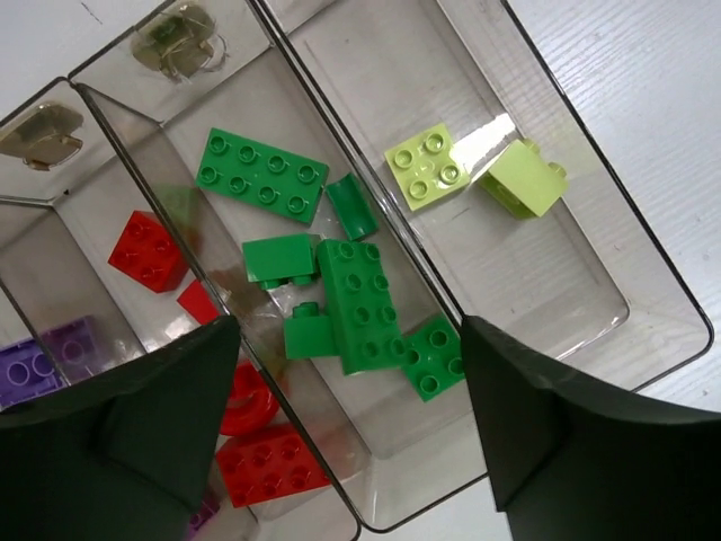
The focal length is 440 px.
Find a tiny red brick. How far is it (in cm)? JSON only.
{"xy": [147, 254], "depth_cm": 22.3}
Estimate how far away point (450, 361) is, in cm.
21.3
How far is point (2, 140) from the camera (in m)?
0.19
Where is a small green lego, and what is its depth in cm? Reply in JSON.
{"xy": [526, 185], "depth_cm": 19.2}
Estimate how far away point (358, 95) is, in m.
0.23
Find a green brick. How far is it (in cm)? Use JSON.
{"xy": [251, 171], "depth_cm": 22.3}
